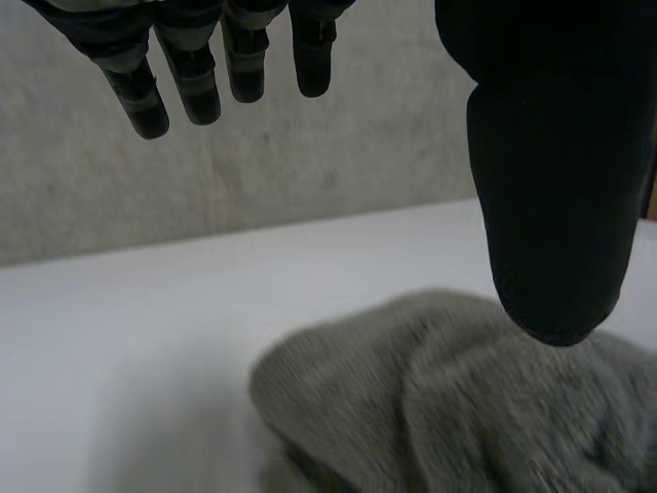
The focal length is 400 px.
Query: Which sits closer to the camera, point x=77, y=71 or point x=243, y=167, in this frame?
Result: point x=77, y=71
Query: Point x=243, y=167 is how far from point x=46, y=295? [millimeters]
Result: 325
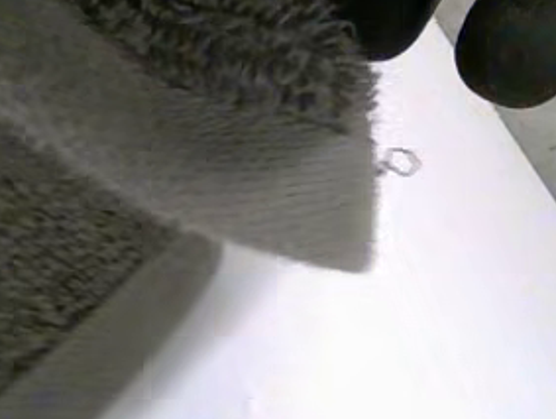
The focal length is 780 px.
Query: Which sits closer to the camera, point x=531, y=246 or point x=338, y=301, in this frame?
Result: point x=338, y=301
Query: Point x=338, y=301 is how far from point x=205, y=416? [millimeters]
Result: 76
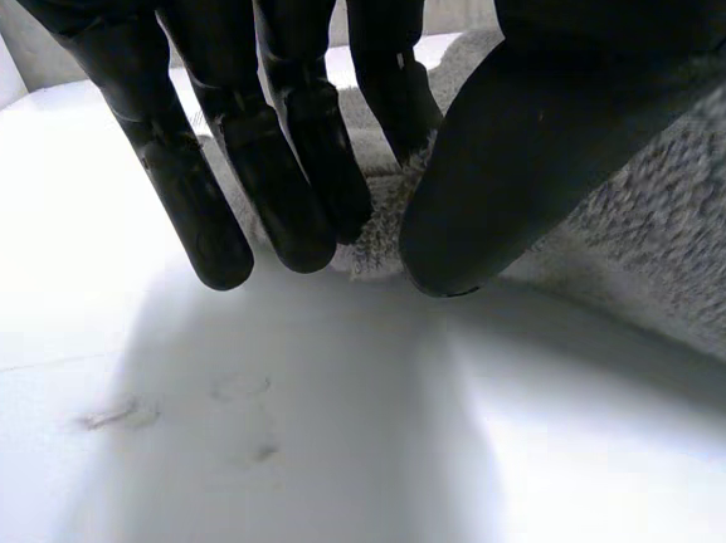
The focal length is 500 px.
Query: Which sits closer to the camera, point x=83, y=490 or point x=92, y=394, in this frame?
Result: point x=83, y=490
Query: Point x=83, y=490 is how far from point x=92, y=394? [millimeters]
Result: 36
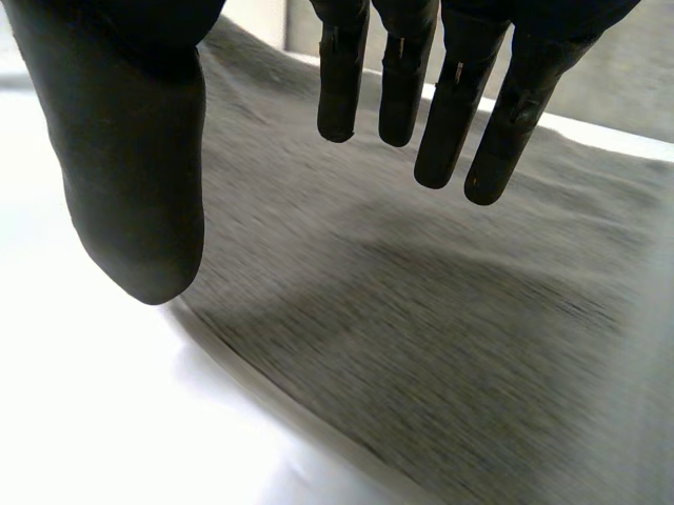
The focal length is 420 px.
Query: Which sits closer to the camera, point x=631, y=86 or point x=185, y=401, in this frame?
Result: point x=185, y=401
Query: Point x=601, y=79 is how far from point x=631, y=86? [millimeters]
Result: 36
